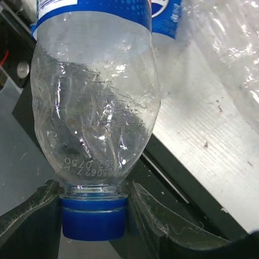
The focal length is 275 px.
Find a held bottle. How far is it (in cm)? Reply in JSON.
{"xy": [95, 107], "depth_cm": 11.1}
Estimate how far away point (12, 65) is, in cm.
49.3
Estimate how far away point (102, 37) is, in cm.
11.4
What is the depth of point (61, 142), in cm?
11.5
